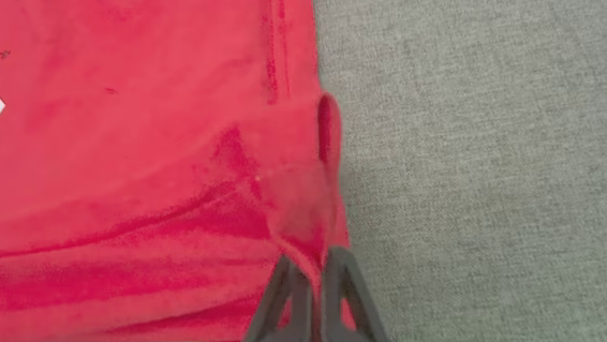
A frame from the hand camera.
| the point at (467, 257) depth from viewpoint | 159 mm |
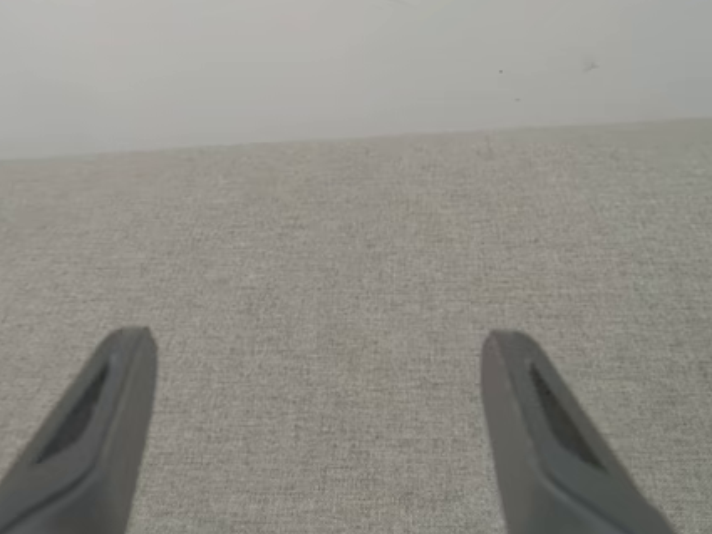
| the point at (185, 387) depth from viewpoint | 288 mm |
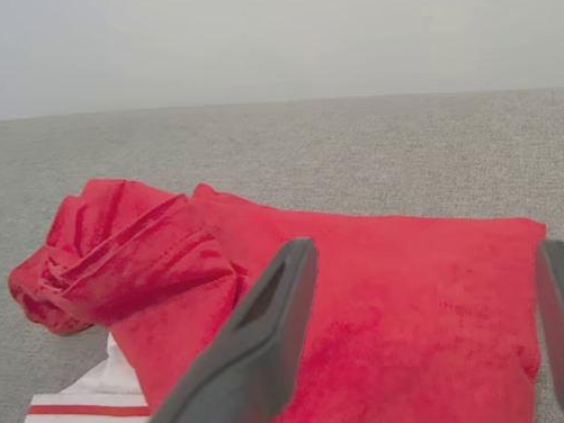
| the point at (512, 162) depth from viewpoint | 317 mm |
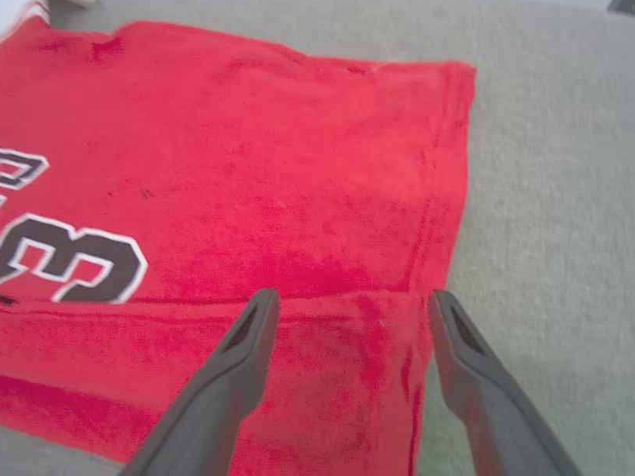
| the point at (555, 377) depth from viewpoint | 163 mm |
